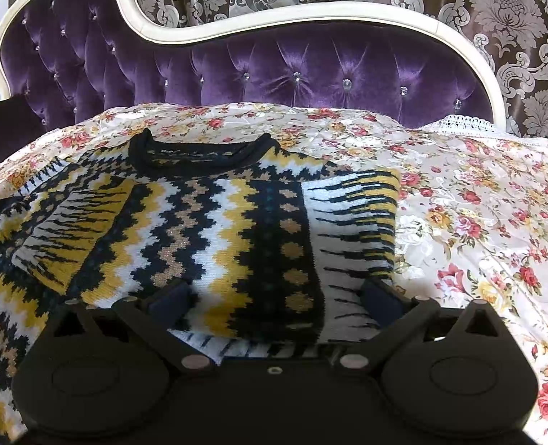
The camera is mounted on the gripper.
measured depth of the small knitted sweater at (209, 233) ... 16cm.
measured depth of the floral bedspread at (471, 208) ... 20cm.
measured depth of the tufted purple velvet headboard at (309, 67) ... 40cm.
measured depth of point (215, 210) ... 18cm.
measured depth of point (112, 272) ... 14cm.
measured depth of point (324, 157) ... 27cm.
